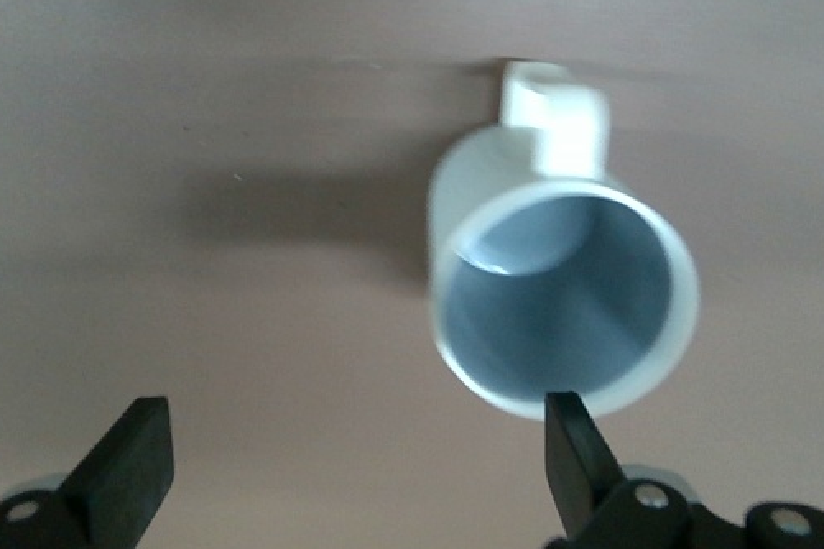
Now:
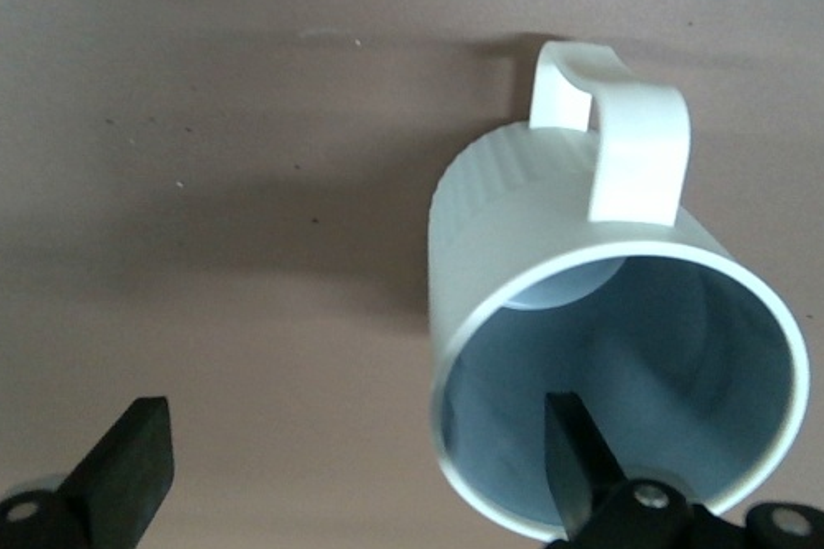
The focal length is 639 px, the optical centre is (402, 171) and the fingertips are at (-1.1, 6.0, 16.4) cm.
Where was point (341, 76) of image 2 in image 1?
[360, 91]
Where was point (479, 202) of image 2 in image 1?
[467, 175]
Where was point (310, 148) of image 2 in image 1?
[338, 147]
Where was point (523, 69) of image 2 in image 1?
[497, 83]
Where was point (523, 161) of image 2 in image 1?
[496, 147]
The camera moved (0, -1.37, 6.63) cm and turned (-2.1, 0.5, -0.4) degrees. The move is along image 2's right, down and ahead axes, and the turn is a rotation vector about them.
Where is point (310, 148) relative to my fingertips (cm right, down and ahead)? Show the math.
Same point in image 1: (338, 147)
Lens distortion: small
With the camera's turn undone = (338, 147) rotated by (2.1, -0.5, 0.4) degrees = (332, 123)
Disparity in y = 123 - 148 = -25 px
Pixels from centre = 123 - 171 = -48 px
Depth = (focal length * move down - pixels from centre * move ahead) / disparity = (639 * (-1.37) - (-48) * 6.63) / (-25) = (-875.43 - (-318.24)) / (-25) = -557.19 / (-25) = 22.3 cm
Right of the camera = (x - centre x) * depth / focal length = (310 - 402) * 22.3 / 639 = -3.2 cm
Down from the camera = (y - centre y) * depth / focal length = (148 - 171) * 22.3 / 639 = -0.8 cm
From the fingertips = (right, down, depth) - fingertips = (-3.2, -0.8, 22.3) - (-1.1, 6.0, 16.4) = (-2.1, -6.8, 5.9) cm
Between the fingers? no
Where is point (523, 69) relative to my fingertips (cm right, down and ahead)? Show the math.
Same point in image 1: (497, 83)
Lens distortion: small
With the camera's turn undone = (497, 83) rotated by (2.1, -0.5, 0.4) degrees = (493, 60)
Disparity in x = 493 - 523 = -30 px
Pixels from centre = 493 - 402 = 91 px
Depth = (focal length * move right - pixels from centre * move ahead) / disparity = (639 * 0 - 91 * 6.63) / (-30) = (0 - 603.33) / (-30) = -603.33 / (-30) = 20.1 cm
Right of the camera = (x - centre x) * depth / focal length = (523 - 402) * 20.1 / 639 = 3.8 cm
Down from the camera = (y - centre y) * depth / focal length = (69 - 171) * 20.1 / 639 = -3.2 cm
From the fingertips = (right, down, depth) - fingertips = (3.8, -3.2, 20.1) - (-1.1, 6.0, 16.4) = (4.9, -9.2, 3.7) cm
Between the fingers? no
